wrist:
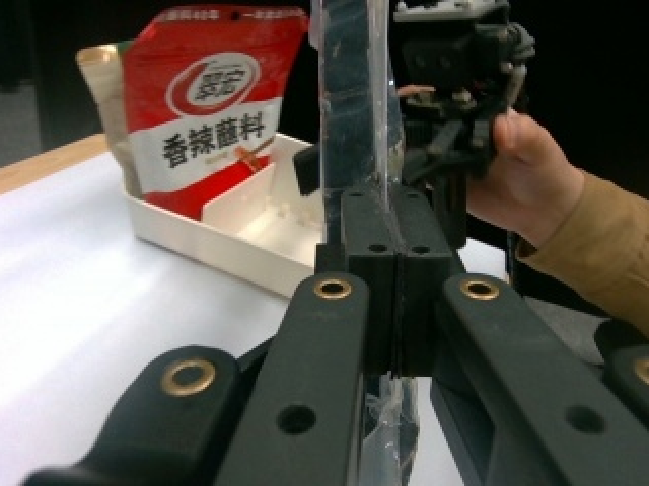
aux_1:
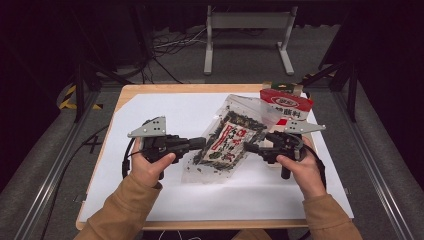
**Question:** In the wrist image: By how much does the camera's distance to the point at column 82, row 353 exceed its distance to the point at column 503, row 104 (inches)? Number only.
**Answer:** 2.3

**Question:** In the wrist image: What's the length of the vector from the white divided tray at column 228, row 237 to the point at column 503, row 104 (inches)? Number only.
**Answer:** 9.3

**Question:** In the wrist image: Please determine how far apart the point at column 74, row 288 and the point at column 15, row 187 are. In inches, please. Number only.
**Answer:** 8.3

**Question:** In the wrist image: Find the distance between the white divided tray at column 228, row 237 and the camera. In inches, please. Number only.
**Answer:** 14.7

